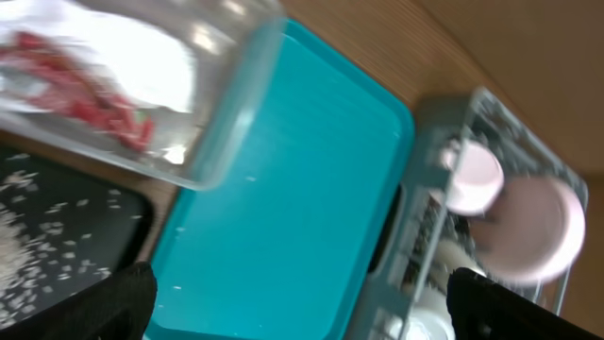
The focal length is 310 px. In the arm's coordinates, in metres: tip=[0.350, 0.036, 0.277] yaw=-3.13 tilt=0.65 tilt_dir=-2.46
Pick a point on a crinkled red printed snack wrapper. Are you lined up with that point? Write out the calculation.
Crinkled red printed snack wrapper: at (49, 81)
Where the gripper would land if it went straight down: (171, 184)
Error right in the image ≈ -0.095 m
Error up in the image ≈ 0.091 m
Image right, in the arm's axes = (cos(yaw), sin(yaw)) = (cos(-3.13), sin(-3.13)) = (-1.000, -0.012)
Image up, in the arm's axes = (-sin(yaw), cos(yaw)) = (0.012, -1.000)
Move = error right · image right + error up · image up = -0.095 · (-1.000, -0.012) + 0.091 · (0.012, -1.000) = (0.096, -0.090) m
Goal = tip + move = (0.350, 0.036) + (0.096, -0.090) = (0.446, -0.054) m
Length of the move = √(0.096² + (-0.090)²) = 0.132 m
Lined up (within 0.02 m)? 0.132 ≥ 0.02, so no
